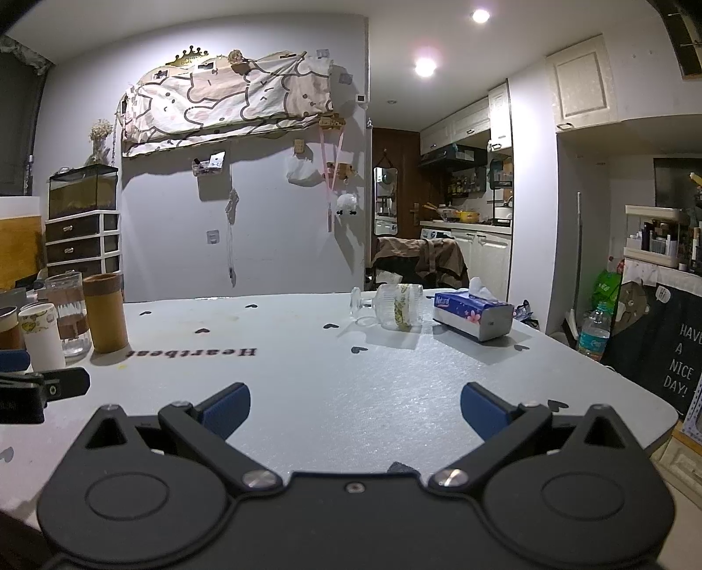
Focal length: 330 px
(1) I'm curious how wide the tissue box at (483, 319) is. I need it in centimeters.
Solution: 6 centimeters
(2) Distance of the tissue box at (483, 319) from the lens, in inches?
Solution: 19 inches
